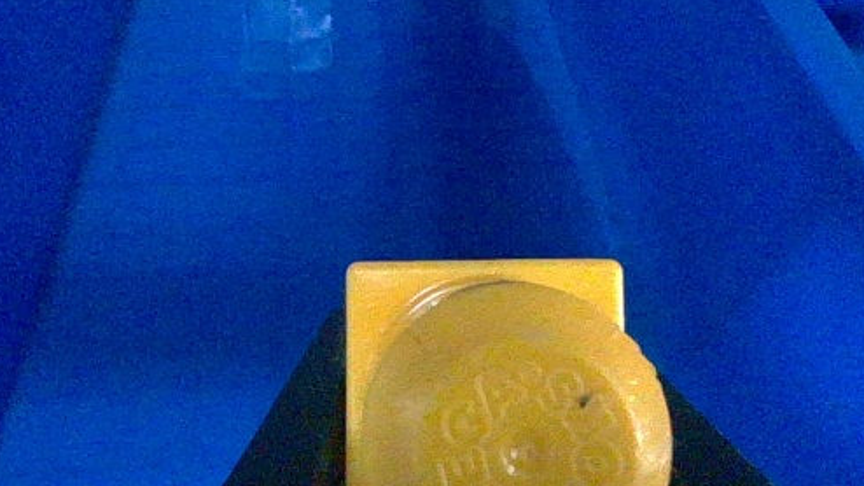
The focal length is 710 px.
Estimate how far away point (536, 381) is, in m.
0.064
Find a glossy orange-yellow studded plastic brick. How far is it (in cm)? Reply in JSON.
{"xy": [495, 416], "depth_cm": 6.3}
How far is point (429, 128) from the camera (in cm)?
42.8
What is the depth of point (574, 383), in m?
0.062
